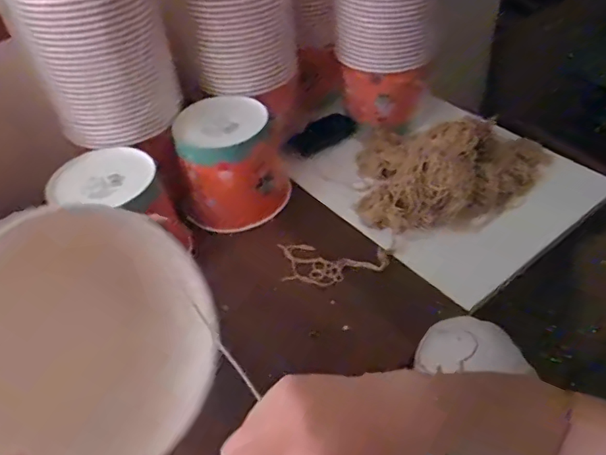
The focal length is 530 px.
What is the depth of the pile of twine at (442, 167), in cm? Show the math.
Edges: (357, 172), (552, 160)
True span ~ 28.1 cm
Span in the image = sqrt((552 - 357)**2 + (172 - 160)**2) = 195 px
Distance = focal length * true span / span in the image = 530 * 28.1 / 195 = 76.4 cm
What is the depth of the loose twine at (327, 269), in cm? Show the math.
Edges: (282, 253), (390, 259)
True span ~ 14.2 cm
Span in the image = sqrt((390 - 282)**2 + (259 - 253)**2) = 108 px
Distance = focal length * true span / span in the image = 530 * 14.2 / 108 = 69.7 cm
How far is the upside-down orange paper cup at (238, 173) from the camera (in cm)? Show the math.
Edges: (231, 95), (231, 233)
True span ~ 19.7 cm
Span in the image = 233 - 95 = 138 px
Distance = focal length * true span / span in the image = 530 * 19.7 / 138 = 75.7 cm
